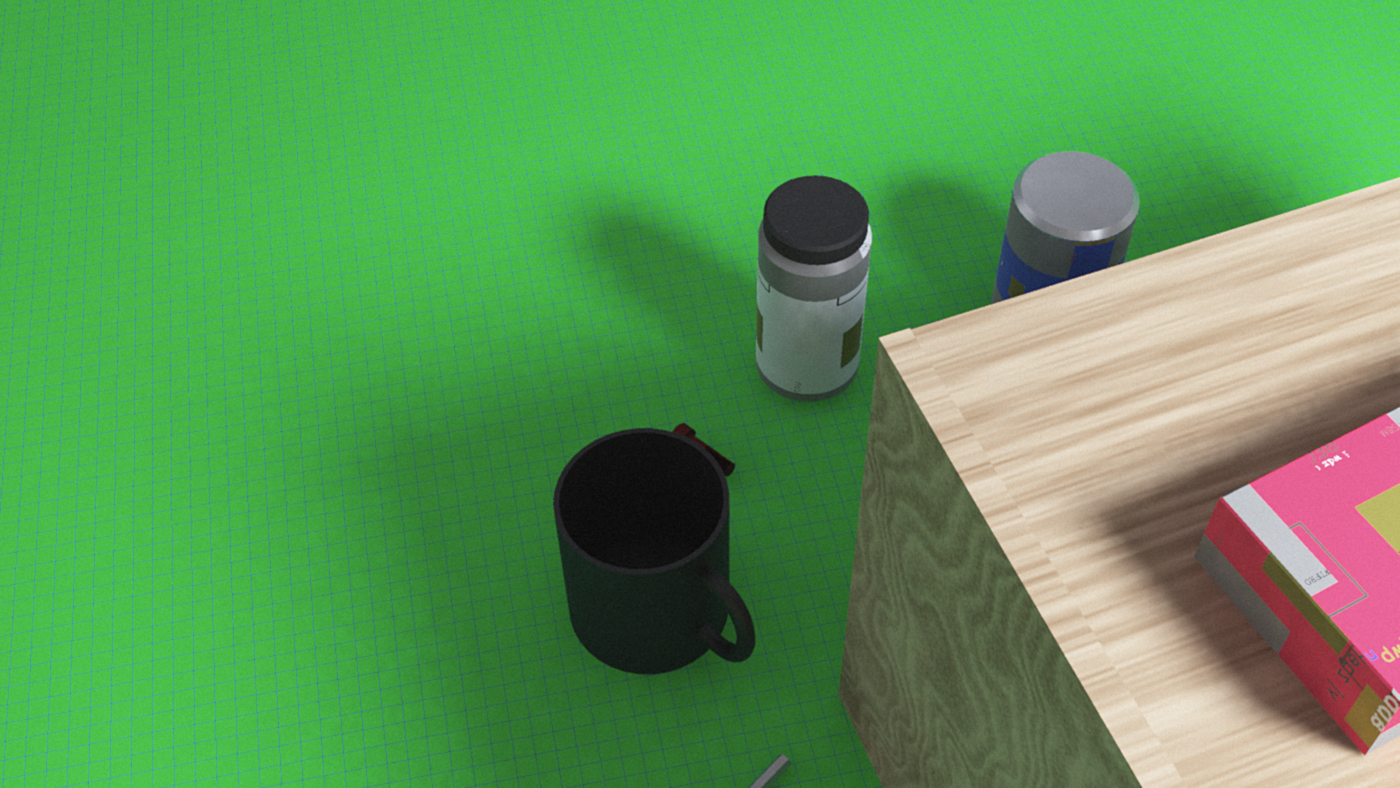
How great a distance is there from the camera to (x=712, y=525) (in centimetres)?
90.2

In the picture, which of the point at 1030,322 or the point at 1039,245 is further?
the point at 1039,245

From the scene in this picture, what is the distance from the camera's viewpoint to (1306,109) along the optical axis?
1.165m

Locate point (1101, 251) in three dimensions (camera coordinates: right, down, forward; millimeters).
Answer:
(235, -83, 957)

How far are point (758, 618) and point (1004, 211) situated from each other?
35.8 cm

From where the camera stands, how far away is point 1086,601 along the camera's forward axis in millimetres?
575

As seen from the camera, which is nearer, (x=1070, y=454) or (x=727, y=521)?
(x=1070, y=454)

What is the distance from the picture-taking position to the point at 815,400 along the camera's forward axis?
100.3 cm

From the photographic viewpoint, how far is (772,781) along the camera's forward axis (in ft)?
2.800

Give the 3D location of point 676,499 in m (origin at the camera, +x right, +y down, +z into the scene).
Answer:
(-0.013, 0.059, 0.913)

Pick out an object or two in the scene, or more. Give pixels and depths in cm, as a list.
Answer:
- mug [648,525]: 94.0 cm

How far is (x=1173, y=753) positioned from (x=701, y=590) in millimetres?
348

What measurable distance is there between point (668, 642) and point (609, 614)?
0.040 metres

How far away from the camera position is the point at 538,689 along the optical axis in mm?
893

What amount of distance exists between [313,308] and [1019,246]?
1.482ft

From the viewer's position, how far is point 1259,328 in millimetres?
650

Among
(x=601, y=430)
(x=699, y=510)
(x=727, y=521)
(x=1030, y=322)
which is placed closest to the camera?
(x=1030, y=322)

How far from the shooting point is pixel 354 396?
1.019 m
